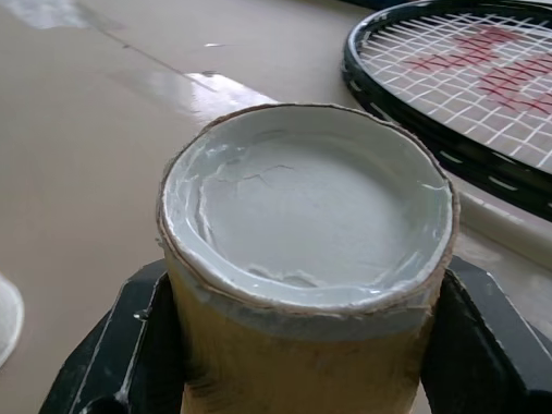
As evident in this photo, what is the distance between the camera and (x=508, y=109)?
255 mm

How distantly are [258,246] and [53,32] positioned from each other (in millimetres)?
369

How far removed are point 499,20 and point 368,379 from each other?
1.196ft

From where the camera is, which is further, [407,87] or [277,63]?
[277,63]

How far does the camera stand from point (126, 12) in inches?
15.33

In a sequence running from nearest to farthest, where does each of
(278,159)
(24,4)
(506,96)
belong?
(278,159)
(506,96)
(24,4)

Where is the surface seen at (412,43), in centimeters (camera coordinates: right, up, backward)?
(9.7, 11.8, -31.5)

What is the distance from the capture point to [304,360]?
0.063 m

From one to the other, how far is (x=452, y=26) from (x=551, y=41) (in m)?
0.069

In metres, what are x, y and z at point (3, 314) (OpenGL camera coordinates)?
(-0.095, -0.038, -0.144)

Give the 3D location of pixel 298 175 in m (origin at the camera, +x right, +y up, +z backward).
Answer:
(0.004, 0.006, -0.083)

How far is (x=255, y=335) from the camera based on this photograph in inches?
2.46

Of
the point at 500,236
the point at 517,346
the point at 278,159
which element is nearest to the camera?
the point at 517,346

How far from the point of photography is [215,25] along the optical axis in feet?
1.216

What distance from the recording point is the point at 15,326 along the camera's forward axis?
149 mm

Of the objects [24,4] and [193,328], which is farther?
[24,4]

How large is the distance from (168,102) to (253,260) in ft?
0.757

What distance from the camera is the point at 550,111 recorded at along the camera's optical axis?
9.99 inches

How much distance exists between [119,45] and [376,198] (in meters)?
0.322

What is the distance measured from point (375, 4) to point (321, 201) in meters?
0.373

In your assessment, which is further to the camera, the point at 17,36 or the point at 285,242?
the point at 17,36

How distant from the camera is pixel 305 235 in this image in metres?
0.073

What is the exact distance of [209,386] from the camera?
7.5cm
